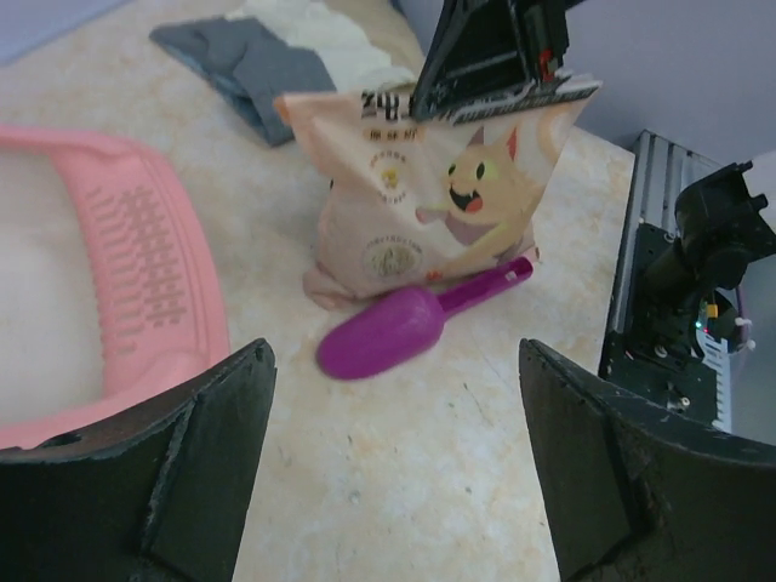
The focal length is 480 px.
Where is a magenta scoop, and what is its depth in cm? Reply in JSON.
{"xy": [394, 330], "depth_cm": 39.4}
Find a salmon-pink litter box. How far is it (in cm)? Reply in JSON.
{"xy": [112, 303], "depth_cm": 30.3}
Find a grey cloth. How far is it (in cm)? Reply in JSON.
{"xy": [246, 63], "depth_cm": 50.7}
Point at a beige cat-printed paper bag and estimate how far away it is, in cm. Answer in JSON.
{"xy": [434, 199], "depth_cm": 36.9}
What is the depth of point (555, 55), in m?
0.29
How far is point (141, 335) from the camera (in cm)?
28.9
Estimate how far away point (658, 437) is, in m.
0.07
